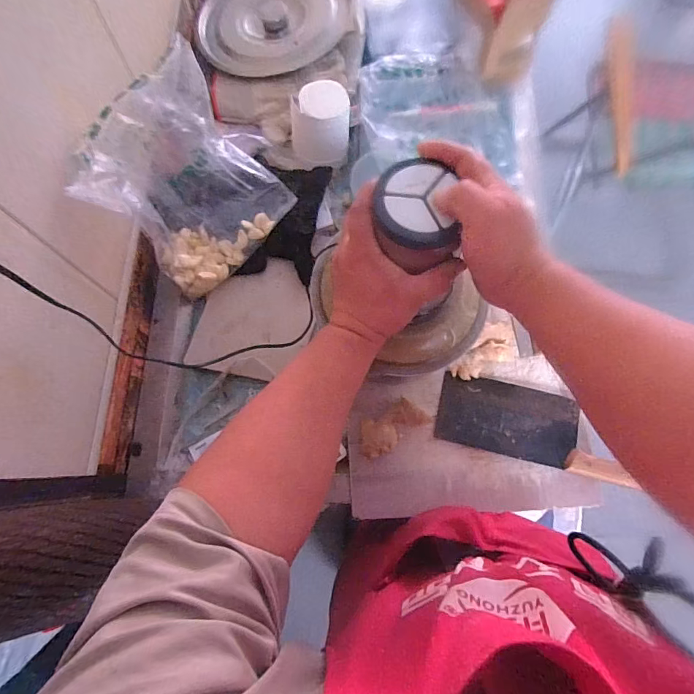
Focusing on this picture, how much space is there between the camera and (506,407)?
0.586 meters

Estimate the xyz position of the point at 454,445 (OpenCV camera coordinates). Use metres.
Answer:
(0.148, 0.137, 0.568)

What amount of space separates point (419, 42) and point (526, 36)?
0.182 m

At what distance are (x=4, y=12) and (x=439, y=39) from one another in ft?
2.133

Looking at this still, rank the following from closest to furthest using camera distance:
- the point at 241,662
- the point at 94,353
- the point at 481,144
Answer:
1. the point at 241,662
2. the point at 94,353
3. the point at 481,144

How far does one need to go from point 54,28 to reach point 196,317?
0.356 meters

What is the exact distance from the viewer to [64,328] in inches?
17.12

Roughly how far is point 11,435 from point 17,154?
255mm

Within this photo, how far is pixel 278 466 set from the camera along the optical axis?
0.316 m

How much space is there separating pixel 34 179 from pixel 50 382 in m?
0.198

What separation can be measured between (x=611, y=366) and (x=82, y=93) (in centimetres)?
58.5

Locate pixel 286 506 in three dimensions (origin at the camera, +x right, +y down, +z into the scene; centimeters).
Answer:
(-4.5, 12.0, 30.9)

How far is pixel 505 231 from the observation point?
0.973 ft

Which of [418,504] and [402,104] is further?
[402,104]

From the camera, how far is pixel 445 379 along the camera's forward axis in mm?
598

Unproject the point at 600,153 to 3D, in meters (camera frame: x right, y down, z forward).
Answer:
(0.997, -0.761, 1.621)

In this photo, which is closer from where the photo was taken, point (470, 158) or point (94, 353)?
point (470, 158)

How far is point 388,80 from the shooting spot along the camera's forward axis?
719mm

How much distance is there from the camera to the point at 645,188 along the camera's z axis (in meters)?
1.542

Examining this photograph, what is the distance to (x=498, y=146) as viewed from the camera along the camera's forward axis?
2.275 feet

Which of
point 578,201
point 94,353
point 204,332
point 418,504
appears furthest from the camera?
point 578,201

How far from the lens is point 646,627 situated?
0.299m
